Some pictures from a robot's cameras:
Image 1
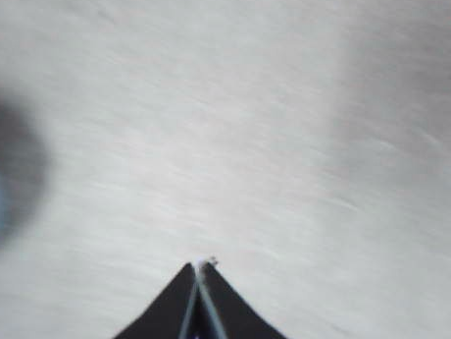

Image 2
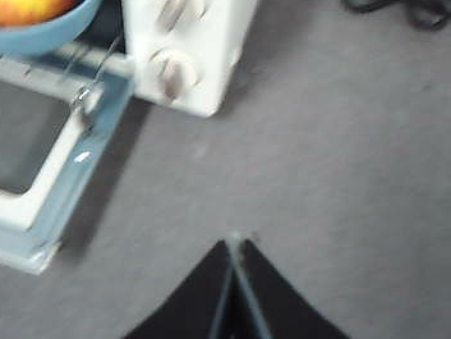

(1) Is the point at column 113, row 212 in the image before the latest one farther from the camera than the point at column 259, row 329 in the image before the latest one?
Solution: yes
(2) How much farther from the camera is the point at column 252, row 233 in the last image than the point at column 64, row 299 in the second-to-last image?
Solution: 5.3 inches
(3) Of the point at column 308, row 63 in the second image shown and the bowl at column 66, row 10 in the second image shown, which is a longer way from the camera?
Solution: the point at column 308, row 63 in the second image shown
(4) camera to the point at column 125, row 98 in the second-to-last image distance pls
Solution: around 12.8 inches
